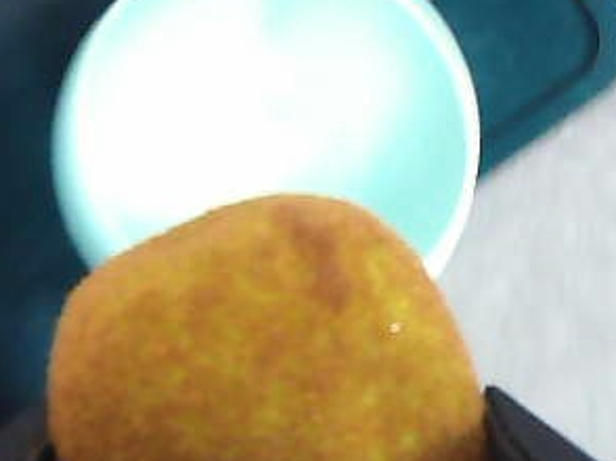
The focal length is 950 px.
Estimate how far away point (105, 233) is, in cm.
28.2
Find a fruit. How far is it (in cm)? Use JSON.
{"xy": [273, 453], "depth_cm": 10.1}
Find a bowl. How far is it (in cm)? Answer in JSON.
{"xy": [265, 99], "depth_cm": 31.7}
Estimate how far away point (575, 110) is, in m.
0.336
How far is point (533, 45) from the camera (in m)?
0.335
